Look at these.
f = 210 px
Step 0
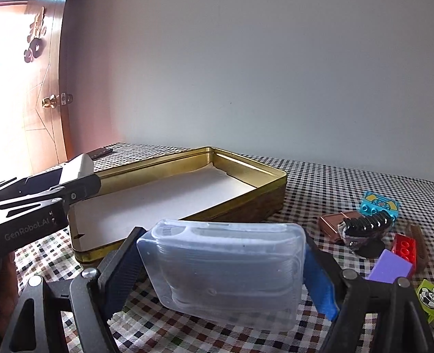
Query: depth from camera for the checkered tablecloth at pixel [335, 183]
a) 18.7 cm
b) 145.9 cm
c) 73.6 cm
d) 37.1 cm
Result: d) 37.1 cm
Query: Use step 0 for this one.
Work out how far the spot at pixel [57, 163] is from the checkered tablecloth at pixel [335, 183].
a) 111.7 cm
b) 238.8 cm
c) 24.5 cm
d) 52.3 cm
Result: a) 111.7 cm
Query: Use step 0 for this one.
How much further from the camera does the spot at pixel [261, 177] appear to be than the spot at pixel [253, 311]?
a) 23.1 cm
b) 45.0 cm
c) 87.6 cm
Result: a) 23.1 cm
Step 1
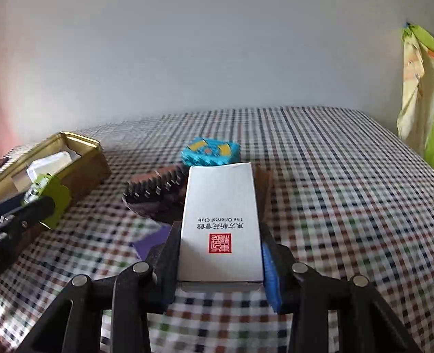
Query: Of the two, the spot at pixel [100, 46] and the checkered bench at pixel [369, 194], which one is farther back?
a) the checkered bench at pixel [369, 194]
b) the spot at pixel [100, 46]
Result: b) the spot at pixel [100, 46]
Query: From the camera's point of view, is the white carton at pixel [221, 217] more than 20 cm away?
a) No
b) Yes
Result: a) No
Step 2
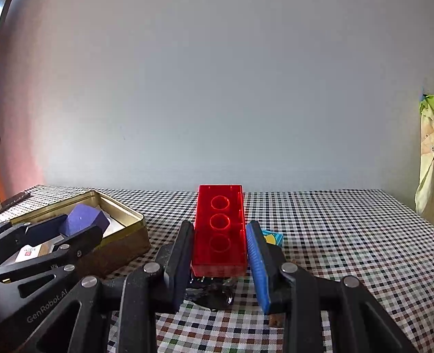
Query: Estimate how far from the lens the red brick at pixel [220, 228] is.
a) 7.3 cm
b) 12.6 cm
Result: b) 12.6 cm
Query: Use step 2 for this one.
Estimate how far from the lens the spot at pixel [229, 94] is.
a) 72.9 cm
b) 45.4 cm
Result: b) 45.4 cm
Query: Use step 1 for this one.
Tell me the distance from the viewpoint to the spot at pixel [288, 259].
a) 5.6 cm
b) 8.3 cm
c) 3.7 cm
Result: b) 8.3 cm
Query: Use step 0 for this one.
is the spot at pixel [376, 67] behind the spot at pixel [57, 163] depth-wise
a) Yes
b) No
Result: b) No
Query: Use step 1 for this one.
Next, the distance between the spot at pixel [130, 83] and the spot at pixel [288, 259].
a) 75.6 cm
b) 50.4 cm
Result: b) 50.4 cm
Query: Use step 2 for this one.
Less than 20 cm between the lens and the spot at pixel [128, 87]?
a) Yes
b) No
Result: b) No
